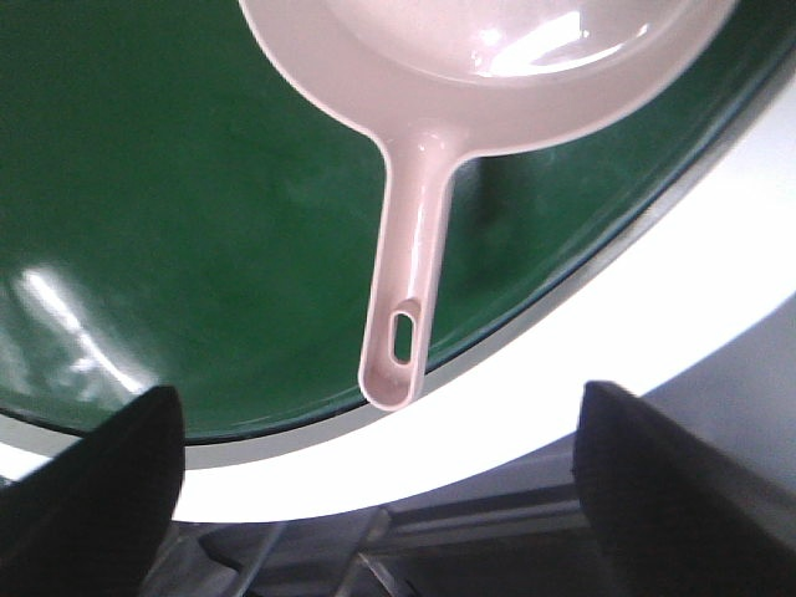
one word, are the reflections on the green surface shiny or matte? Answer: Shiny
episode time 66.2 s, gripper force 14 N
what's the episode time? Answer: 66.2 s
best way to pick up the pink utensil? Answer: Grip it by the handle.
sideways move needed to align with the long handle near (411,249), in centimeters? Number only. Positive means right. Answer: 1.7
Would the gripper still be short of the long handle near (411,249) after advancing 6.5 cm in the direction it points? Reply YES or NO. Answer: YES.
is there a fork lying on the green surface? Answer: No, there's no fork on it.
